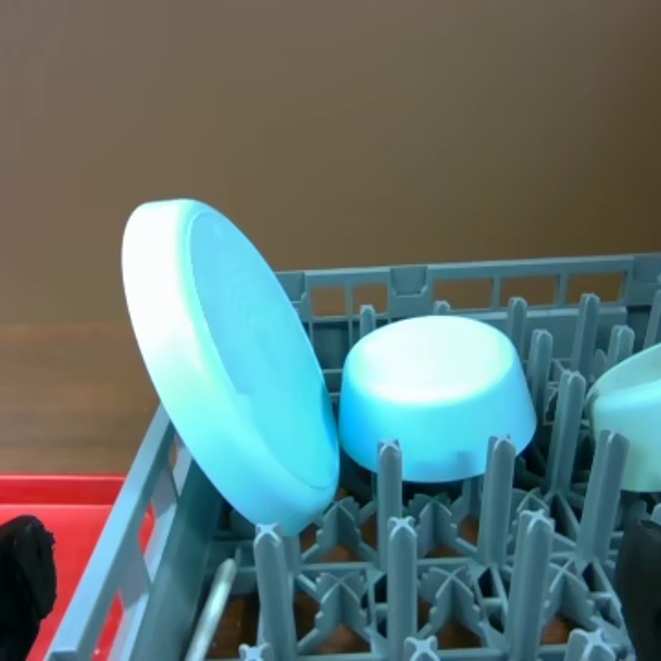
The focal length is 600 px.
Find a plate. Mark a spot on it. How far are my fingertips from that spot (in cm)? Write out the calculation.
Where the fingertips would meet: at (332, 547), depth ≈ 9.5 cm
Plate: at (232, 358), depth ≈ 25.2 cm
Forward = object depth − fingertip depth = 25.2 − 9.5 = 15.7 cm
Right of the fingertips ≈ -4.3 cm
Down from the fingertips ≈ -2.2 cm
Distance = √(forward² + right² + down²) = √(15.7² + (-4.3)² + (-2.2)²) = 16.4 cm
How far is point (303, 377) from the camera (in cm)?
34.1
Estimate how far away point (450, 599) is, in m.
0.282
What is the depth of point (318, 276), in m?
0.467
